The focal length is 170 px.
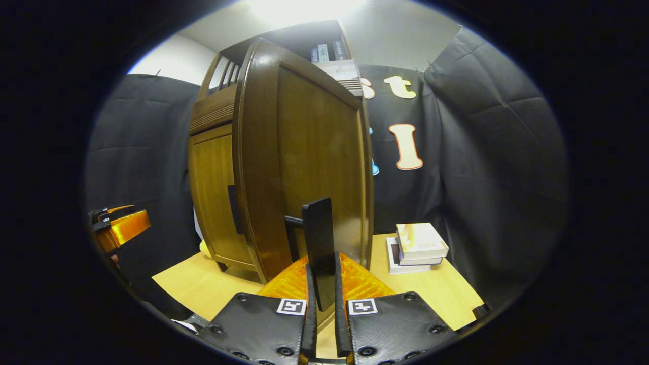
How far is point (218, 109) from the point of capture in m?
0.354

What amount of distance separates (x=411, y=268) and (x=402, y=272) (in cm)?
3.8

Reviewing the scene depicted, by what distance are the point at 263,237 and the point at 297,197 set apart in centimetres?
5.4

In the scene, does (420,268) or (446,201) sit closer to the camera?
(420,268)

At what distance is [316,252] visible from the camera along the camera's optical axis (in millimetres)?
106

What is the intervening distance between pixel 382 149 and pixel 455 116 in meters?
0.525

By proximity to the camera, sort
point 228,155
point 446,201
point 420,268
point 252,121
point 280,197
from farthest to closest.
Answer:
point 446,201 → point 420,268 → point 228,155 → point 280,197 → point 252,121

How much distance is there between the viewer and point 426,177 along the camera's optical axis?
878mm

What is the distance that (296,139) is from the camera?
14.5cm

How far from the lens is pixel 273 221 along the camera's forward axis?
11.7 centimetres

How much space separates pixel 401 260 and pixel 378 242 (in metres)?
0.295

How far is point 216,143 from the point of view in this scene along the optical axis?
368 mm

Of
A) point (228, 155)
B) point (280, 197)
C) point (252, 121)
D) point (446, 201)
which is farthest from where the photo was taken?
point (446, 201)

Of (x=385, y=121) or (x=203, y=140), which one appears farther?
(x=385, y=121)

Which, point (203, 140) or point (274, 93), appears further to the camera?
point (203, 140)

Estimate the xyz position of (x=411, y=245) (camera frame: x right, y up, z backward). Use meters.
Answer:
(0.315, -0.244, -0.502)

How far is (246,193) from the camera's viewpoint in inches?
3.82

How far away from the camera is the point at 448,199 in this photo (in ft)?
2.486

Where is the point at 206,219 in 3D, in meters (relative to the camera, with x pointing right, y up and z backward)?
(-0.386, -0.122, -0.411)

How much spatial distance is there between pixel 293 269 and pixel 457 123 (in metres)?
1.024

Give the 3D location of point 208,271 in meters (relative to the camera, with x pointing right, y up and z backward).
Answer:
(-0.501, -0.414, -0.464)

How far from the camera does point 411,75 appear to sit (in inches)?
33.71

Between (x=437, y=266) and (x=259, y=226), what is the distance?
66.6 centimetres
